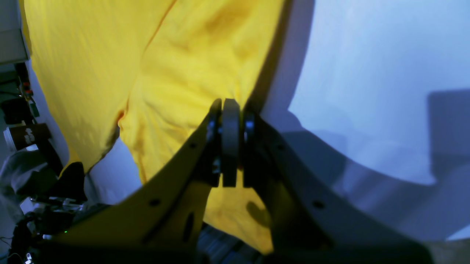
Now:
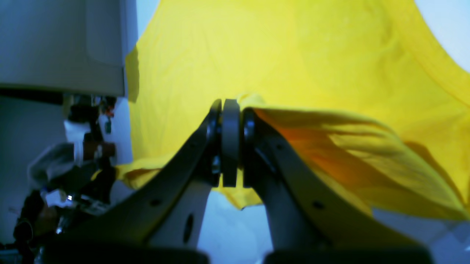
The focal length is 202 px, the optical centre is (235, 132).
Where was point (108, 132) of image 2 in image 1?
[36, 114]
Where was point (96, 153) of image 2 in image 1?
[27, 137]
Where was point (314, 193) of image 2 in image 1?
on the gripper
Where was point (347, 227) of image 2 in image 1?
on the gripper
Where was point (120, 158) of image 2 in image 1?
[55, 134]
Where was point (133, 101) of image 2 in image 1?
[32, 54]
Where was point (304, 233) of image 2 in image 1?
on the gripper
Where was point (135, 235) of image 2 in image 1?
on the gripper
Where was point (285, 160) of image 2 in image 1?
on the gripper
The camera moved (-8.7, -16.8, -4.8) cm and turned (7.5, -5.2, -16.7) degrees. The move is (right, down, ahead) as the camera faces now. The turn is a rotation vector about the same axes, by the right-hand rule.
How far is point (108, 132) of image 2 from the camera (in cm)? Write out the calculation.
Same point in image 1: (36, 114)
Lens distortion: small
With the camera's turn undone = (36, 114) rotated by (-7.5, 5.2, 16.7) degrees = (81, 92)
Shift in y = 92 - 132 = -40 px
Pixels from centre = 92 - 132 = -40 px
Depth = (focal length × move down - pixels from centre × move ahead) / shift = (202 × (-16.8) - (-40) × (-4.8)) / (-40) = (-3393.6 - 192) / (-40) = -3585.6 / (-40) = 89.6 cm
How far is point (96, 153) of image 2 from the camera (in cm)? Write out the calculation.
Same point in image 1: (27, 137)
Lens distortion: small
With the camera's turn undone = (27, 137) rotated by (-7.5, 5.2, 16.7) degrees = (66, 109)
Shift in y = 109 - 153 = -44 px
Pixels from centre = 109 - 132 = -23 px
Depth = (focal length × move down - pixels from centre × move ahead) / shift = (202 × (-16.8) - (-23) × (-4.8)) / (-44) = (-3393.6 - 110.4) / (-44) = -3504 / (-44) = 79.6 cm
